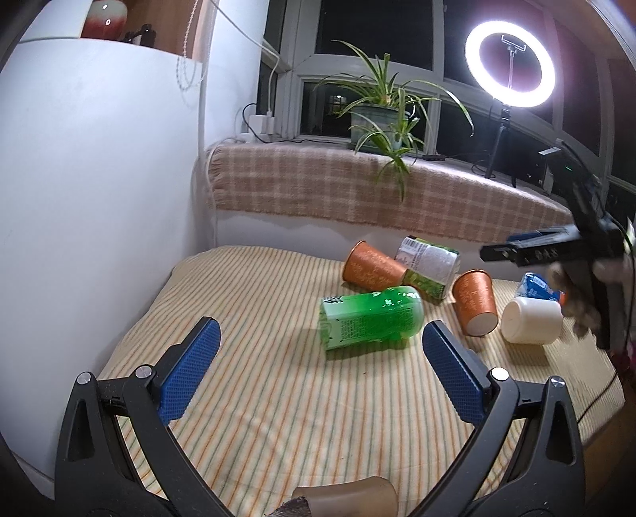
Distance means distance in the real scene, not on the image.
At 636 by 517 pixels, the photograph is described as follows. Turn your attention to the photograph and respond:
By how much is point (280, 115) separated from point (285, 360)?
42.82 inches

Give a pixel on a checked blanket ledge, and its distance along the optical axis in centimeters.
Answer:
(358, 187), 44.2 centimeters

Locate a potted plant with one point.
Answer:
[378,119]

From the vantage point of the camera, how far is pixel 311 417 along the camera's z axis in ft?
0.622

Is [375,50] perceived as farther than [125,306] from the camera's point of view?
Yes

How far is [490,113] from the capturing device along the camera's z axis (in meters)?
0.910

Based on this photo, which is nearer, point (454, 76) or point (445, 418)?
point (445, 418)

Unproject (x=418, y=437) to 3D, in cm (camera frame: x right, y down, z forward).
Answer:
(9.3, 17.5, 16.7)

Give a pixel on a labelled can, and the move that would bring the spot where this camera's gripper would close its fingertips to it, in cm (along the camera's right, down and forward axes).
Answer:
(429,267), offset (16.7, -1.2, 21.3)

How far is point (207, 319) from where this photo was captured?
10.0 centimetres

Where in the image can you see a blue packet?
(539, 286)

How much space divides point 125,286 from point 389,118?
611 mm

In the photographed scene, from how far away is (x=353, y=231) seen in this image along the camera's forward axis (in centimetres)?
48.7

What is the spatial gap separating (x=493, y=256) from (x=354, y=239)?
30.7cm

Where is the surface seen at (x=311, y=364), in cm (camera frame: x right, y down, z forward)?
(-0.9, 12.3, 24.7)

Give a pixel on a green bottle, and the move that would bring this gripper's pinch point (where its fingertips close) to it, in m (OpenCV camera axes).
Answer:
(370, 318), offset (0.055, 0.037, 0.120)

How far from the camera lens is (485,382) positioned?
59 mm

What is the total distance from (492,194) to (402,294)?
0.340 meters

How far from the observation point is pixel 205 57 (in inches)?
13.70

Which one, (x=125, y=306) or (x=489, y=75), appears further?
(x=489, y=75)

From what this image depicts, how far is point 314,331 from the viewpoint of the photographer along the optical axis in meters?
0.294

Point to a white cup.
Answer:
(531,320)

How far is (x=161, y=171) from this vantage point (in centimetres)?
34.3
